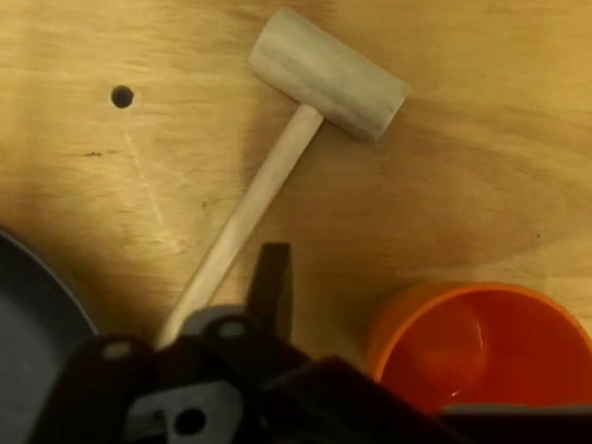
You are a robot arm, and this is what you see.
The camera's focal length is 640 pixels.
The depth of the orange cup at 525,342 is 24.7 cm.
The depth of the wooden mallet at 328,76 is 24.8 cm.
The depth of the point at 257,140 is 27.7 cm.
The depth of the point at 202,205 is 27.8 cm.
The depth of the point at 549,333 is 22.2 cm.
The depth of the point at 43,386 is 27.8 cm.
